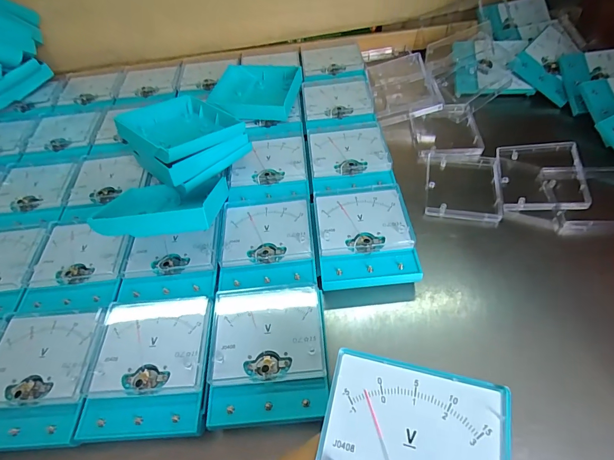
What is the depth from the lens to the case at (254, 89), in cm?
53.1
